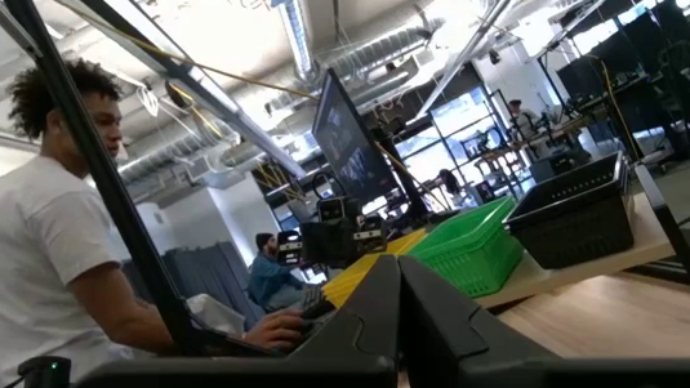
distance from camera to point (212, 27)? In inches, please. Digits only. 124.4
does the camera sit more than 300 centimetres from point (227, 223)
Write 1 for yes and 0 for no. 1
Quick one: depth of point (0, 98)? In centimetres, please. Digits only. 272.8
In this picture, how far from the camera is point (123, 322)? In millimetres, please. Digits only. 713
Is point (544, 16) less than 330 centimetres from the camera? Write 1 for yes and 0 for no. 0
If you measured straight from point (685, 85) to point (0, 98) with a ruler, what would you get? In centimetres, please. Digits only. 509.7
